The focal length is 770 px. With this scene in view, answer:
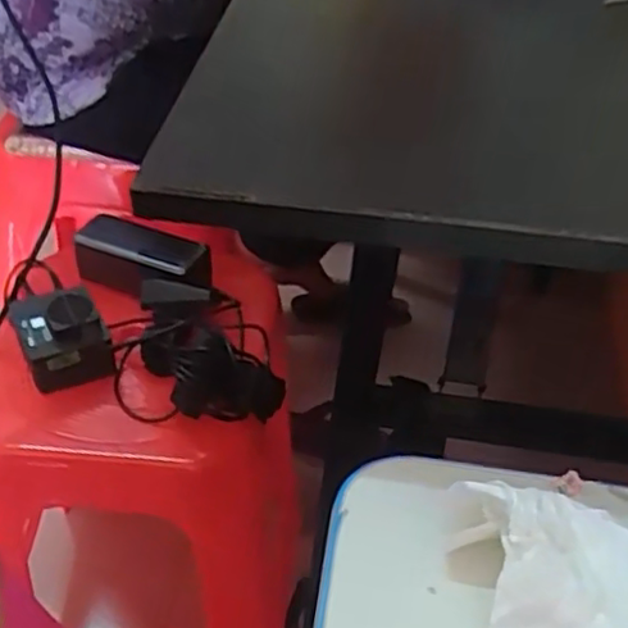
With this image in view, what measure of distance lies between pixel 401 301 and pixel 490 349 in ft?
0.651

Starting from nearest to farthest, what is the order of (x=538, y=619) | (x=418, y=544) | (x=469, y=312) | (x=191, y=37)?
1. (x=538, y=619)
2. (x=418, y=544)
3. (x=191, y=37)
4. (x=469, y=312)

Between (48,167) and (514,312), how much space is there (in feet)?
2.816

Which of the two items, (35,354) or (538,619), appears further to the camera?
(35,354)

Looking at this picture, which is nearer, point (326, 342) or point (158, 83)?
point (158, 83)

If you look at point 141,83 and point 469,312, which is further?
point 469,312

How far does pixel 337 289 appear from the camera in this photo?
5.021 feet

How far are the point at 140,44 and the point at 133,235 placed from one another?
0.232 m

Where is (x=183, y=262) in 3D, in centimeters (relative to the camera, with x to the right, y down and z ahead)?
(-12.7, -4.3, 76.6)

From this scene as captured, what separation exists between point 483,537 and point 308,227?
6.49 inches

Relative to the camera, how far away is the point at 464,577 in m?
0.332

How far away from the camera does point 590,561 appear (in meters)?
0.327

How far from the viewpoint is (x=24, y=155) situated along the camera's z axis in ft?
3.251

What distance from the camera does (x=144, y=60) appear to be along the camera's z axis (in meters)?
0.904

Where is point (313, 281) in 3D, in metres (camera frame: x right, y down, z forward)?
(-0.004, -0.047, 1.536)

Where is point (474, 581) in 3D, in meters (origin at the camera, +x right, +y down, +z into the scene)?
(0.072, 0.120, 0.330)

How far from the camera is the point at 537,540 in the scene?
1.055ft

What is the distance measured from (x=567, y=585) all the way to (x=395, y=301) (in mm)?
1287

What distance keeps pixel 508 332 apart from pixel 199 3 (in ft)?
2.699

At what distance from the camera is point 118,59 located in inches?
34.84

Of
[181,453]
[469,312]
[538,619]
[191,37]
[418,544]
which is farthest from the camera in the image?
[469,312]

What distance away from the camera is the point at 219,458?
622 millimetres

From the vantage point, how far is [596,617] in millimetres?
308
